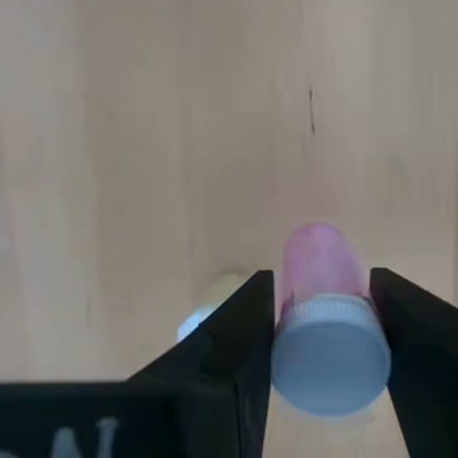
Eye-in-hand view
### To pick up the white cap at column 330, row 352, how wide is it across? Use a full sentence.
The span of the white cap at column 330, row 352 from edge to edge is 2.3 cm.

